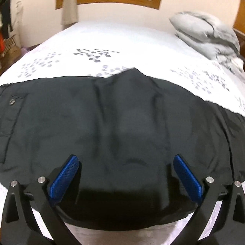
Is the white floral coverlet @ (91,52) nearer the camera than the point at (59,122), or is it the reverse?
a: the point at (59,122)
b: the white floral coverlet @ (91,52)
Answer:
a
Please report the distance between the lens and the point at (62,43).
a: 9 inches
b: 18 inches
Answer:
b
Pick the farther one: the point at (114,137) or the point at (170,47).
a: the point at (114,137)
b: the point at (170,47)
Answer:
b
